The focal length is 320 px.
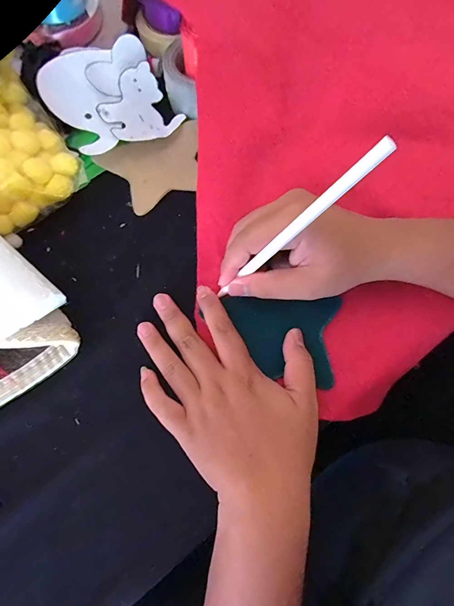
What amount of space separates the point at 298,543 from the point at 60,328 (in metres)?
0.227

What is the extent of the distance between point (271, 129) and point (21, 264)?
0.807 feet

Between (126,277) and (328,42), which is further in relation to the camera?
(328,42)

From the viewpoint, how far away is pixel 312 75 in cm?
31.8

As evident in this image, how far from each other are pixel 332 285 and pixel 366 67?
0.249 meters

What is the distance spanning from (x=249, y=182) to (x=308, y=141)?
0.078 m

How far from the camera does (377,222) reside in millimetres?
256

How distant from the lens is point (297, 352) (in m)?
0.260

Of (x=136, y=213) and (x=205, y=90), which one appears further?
(x=136, y=213)

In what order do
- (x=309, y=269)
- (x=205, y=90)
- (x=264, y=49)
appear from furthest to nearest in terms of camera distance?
(x=264, y=49) → (x=205, y=90) → (x=309, y=269)

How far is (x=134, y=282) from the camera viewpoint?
0.293 metres

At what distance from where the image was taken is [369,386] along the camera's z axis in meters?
0.285

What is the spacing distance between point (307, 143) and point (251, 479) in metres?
0.294

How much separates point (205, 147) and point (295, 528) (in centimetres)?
29.3

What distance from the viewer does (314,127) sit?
31.6cm

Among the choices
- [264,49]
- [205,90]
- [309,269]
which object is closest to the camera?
[309,269]

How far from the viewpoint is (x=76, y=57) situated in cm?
31.8

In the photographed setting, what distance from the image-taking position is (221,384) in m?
0.245

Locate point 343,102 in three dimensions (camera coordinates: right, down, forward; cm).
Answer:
(11.7, -20.0, 32.4)

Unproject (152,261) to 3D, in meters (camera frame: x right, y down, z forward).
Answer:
(-0.068, -0.038, 0.299)

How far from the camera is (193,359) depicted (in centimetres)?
25.8

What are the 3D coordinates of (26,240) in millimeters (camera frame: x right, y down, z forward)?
(-188, -58, 304)

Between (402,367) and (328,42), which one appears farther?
(328,42)
